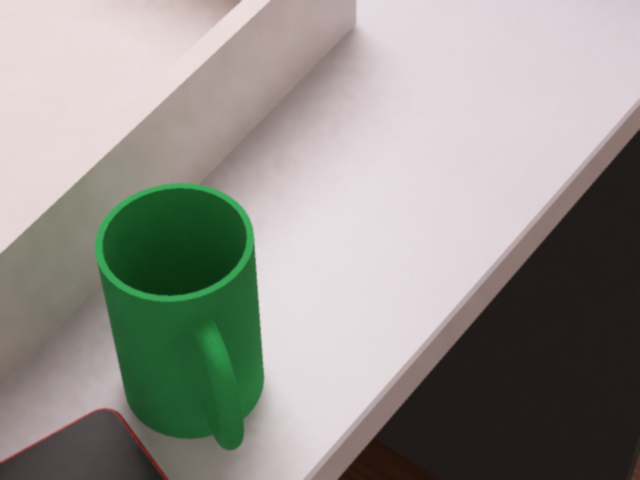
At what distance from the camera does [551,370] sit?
4.159ft

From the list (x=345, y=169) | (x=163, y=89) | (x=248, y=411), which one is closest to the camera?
(x=248, y=411)

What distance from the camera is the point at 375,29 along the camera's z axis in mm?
791

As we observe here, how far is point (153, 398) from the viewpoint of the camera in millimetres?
578

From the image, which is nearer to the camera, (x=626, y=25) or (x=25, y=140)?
(x=25, y=140)

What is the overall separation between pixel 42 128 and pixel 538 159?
27.6 centimetres

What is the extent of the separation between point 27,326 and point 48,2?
0.269 m

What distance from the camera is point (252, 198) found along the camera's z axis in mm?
698

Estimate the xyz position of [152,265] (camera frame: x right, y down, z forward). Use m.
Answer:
(-0.076, 0.012, 0.596)

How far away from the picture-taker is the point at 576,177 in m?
0.709

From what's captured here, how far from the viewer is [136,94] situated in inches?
29.50

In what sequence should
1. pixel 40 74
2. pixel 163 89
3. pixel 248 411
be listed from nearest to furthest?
pixel 248 411, pixel 163 89, pixel 40 74

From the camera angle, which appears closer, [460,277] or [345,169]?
[460,277]

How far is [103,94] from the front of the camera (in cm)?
75.0

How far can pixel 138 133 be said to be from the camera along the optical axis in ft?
2.071

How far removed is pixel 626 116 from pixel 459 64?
0.333ft

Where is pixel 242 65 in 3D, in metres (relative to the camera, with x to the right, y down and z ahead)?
(-0.041, -0.093, 0.693)

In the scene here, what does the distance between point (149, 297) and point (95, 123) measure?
0.234 metres

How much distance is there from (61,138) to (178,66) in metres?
0.106

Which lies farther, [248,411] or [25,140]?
[25,140]

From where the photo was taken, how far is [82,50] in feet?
2.546

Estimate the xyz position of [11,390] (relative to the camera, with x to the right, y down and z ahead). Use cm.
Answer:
(-14.5, 7.1, 61.6)

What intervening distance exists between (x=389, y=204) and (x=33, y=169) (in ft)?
0.637
